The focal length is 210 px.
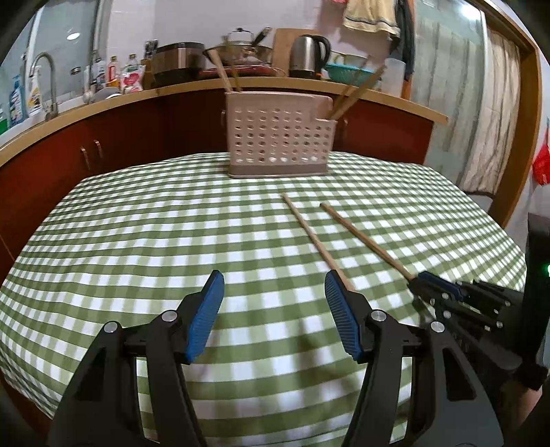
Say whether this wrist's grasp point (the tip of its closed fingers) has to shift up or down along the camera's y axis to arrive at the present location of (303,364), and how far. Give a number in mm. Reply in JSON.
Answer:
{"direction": "down", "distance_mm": 67}

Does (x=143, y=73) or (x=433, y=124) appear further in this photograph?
(x=143, y=73)

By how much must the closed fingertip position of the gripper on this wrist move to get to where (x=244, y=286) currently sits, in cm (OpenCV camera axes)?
(-2.7, 2.2, 4.9)

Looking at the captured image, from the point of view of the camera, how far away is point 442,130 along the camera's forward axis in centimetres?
112.1

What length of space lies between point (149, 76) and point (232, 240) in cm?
116.1

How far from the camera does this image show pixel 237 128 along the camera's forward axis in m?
0.307

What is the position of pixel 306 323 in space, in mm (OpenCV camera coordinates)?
(25, 81, 154)

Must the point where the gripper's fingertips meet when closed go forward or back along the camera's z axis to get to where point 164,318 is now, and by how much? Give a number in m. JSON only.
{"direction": "back", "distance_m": 0.060}

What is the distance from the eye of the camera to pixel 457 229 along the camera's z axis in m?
0.269

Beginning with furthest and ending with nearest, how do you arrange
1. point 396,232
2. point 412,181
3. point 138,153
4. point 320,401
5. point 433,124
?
point 138,153 > point 433,124 > point 412,181 > point 396,232 > point 320,401

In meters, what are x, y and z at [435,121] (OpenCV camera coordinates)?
(0.555, -0.350, 0.514)

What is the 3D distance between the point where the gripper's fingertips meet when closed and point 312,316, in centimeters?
6.0

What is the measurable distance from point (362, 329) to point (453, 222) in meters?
0.363

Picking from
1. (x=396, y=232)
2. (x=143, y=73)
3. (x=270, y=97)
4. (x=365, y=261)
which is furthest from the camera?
(x=143, y=73)

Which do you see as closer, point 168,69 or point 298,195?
point 298,195

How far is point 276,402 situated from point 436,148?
180.3 centimetres

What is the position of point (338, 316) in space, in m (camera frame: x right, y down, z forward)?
(0.030, 0.045, 0.091)

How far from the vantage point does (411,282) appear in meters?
0.175

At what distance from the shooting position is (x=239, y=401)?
0.100 m

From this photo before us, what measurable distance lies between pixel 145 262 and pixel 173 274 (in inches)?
1.58

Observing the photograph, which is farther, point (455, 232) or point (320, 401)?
point (455, 232)

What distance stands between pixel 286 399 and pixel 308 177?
0.337m

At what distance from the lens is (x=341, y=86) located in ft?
1.805

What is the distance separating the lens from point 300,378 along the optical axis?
117 millimetres

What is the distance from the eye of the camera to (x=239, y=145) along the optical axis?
1.064 feet

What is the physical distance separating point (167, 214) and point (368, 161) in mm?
458

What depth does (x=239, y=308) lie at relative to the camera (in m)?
0.163
